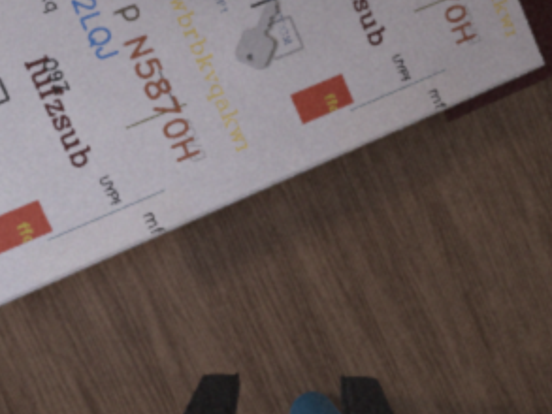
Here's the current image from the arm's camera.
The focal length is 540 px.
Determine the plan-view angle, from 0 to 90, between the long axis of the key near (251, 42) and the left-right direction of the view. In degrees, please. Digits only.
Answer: 67
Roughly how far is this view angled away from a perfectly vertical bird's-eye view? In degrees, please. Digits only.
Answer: 9
